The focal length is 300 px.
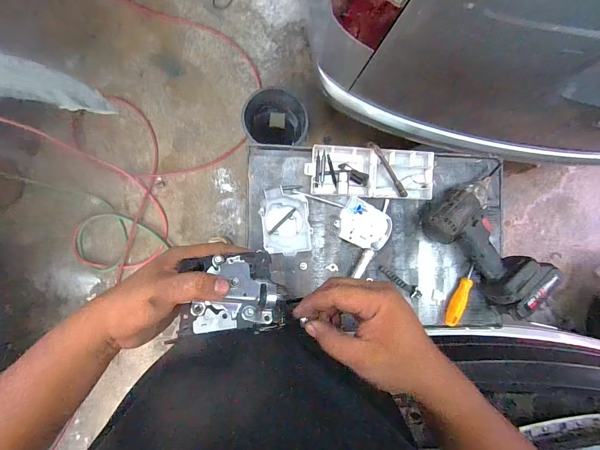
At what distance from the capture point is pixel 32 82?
93.6 centimetres

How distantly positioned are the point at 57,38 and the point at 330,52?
129.9 centimetres

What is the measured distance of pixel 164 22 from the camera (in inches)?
54.85

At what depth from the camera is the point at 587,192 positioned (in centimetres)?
147.1

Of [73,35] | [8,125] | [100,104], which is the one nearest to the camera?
[100,104]

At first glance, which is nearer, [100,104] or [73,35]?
[100,104]

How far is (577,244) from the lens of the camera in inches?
58.65

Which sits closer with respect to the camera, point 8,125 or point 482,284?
point 482,284

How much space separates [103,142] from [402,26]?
1267 mm

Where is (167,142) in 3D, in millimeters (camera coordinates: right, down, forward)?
(-590, -368, 1340)

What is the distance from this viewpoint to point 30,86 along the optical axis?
922mm

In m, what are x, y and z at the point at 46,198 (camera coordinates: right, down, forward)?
(-1.059, -0.112, 1.255)

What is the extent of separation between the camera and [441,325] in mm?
543

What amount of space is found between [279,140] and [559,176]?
4.526 ft

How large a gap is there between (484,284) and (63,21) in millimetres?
1960

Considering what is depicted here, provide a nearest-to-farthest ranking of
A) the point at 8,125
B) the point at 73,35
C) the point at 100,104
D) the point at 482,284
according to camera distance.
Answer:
the point at 482,284, the point at 100,104, the point at 8,125, the point at 73,35

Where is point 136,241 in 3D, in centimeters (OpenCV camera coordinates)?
(-71.1, 7.0, 130.2)

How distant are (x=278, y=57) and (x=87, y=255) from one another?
1213mm

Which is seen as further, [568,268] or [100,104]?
[568,268]

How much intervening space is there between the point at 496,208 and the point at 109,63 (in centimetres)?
164.5

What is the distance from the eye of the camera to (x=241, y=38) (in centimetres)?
139.9

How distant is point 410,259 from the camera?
55.0 cm

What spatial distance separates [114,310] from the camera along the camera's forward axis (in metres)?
0.265
